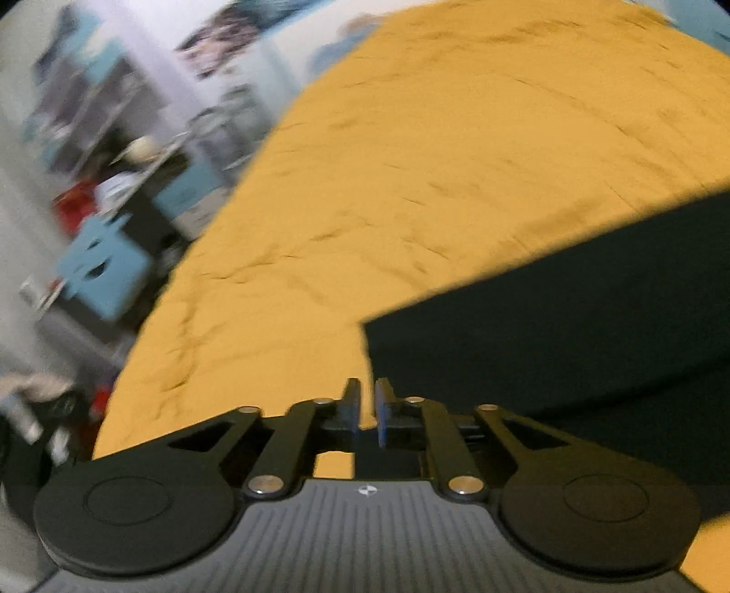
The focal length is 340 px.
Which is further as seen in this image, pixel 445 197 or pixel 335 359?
pixel 445 197

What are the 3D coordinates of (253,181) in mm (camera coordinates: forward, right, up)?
(716, -257, 293)

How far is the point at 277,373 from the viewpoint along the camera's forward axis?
1.153 feet

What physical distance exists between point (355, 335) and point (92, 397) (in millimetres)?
1846

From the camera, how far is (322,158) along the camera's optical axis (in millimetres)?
678

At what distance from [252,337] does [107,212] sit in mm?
1912

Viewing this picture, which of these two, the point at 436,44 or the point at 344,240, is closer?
the point at 344,240

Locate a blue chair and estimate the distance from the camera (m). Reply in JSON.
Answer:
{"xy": [105, 269], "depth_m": 1.332}

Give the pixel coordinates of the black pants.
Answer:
(570, 328)

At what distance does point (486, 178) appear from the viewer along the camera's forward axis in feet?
1.401

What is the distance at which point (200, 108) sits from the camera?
5.311 ft

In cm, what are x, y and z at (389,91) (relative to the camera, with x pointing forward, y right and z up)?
(85.6, 6.3, 63.4)

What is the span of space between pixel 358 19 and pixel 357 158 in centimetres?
134.4

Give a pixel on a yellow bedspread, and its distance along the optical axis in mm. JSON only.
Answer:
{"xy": [410, 182], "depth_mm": 492}

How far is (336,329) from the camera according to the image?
14.12 inches

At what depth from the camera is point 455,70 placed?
0.778 meters

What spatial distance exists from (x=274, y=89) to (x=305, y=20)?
45.1cm

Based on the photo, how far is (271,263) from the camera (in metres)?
0.485

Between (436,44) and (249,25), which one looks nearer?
(436,44)

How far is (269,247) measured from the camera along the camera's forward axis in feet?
1.692
